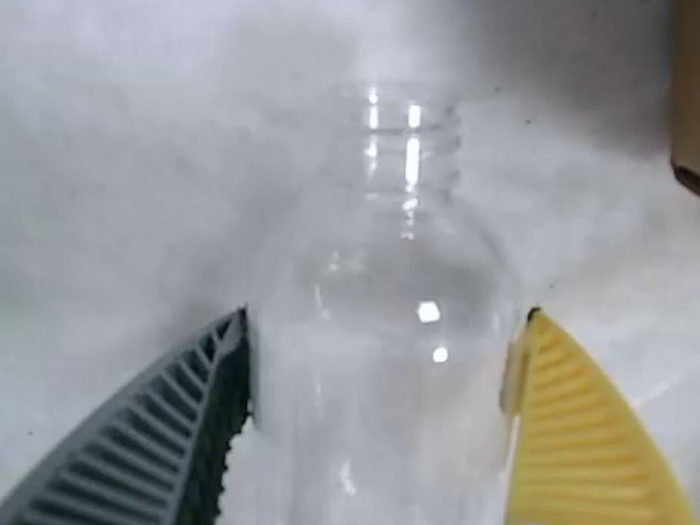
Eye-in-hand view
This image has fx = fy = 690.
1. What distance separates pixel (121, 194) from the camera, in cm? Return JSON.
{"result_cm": 11.8}
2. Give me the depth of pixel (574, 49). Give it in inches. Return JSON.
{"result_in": 4.4}
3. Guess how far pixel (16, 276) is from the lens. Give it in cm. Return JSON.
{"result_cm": 12.4}
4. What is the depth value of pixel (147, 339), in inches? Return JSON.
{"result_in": 5.1}
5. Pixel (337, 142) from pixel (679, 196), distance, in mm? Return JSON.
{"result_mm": 60}
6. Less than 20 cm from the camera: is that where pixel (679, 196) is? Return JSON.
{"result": true}
